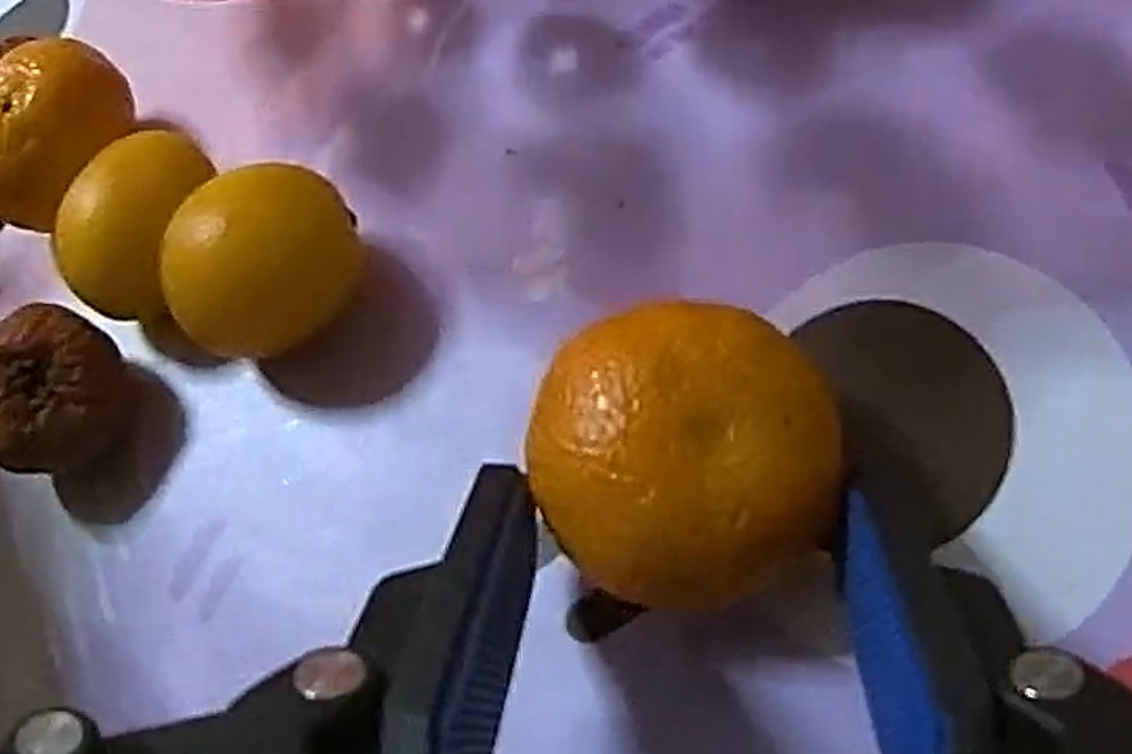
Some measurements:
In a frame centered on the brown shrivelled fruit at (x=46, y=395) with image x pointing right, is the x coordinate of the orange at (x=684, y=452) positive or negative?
positive

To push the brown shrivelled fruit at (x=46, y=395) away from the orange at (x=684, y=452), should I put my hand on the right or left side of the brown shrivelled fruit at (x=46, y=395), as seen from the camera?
right

